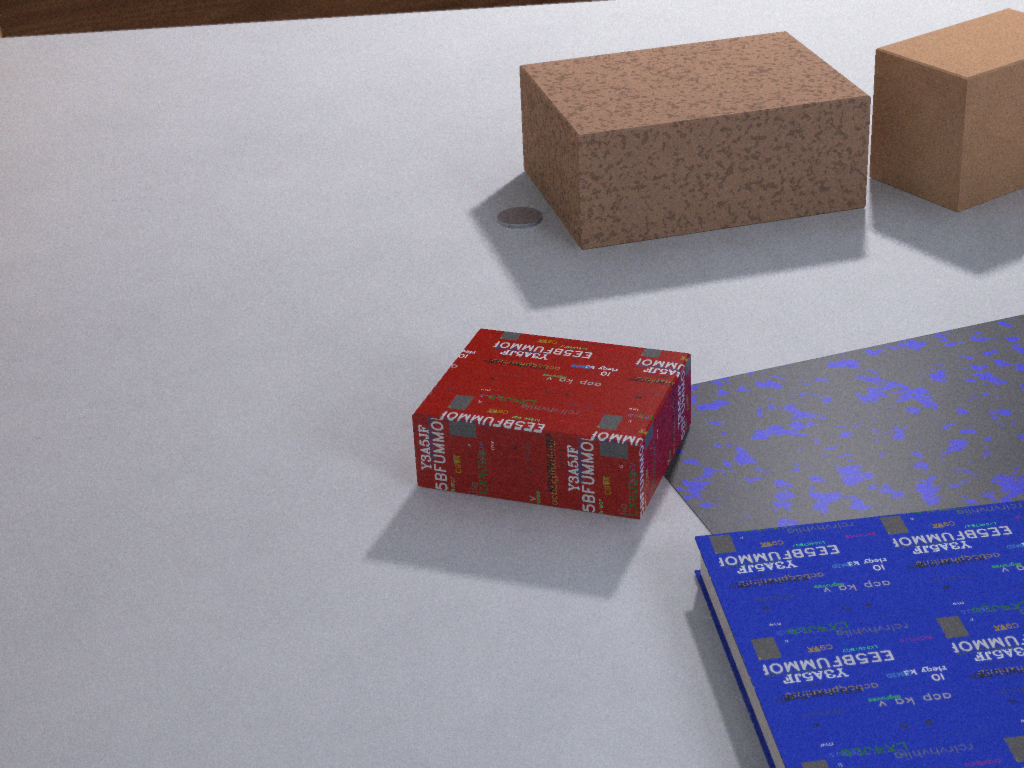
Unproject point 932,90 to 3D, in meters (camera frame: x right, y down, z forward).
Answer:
(0.189, -0.132, 0.845)

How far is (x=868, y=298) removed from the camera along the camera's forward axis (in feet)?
2.57

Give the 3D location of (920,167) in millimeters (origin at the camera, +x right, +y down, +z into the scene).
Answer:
(189, -100, 866)

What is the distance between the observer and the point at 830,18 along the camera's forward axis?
1113 mm

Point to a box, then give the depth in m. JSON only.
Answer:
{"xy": [554, 422], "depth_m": 0.642}

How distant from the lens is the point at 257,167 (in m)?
0.94

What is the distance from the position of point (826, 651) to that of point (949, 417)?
0.17 metres

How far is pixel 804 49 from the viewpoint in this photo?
2.949 feet

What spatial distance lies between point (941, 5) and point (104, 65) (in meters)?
0.50

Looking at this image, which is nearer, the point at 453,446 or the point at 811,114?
the point at 453,446

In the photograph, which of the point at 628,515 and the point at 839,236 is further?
the point at 839,236

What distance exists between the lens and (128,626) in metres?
0.60

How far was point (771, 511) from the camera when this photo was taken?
0.64 metres

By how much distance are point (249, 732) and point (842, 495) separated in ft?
0.74

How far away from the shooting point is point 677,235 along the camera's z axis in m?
0.85

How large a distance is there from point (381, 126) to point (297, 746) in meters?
0.51

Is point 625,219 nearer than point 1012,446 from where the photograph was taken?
No

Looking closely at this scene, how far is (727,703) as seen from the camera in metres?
0.55
